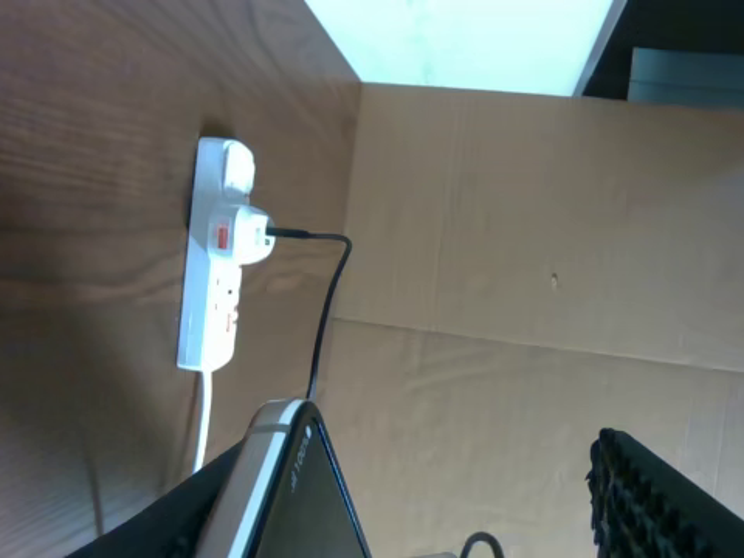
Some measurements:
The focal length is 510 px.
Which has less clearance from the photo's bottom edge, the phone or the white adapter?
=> The phone
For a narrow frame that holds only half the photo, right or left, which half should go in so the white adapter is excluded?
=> Right
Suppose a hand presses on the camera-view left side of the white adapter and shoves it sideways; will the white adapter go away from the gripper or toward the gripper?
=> Toward the gripper
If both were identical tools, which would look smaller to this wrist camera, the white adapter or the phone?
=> The white adapter
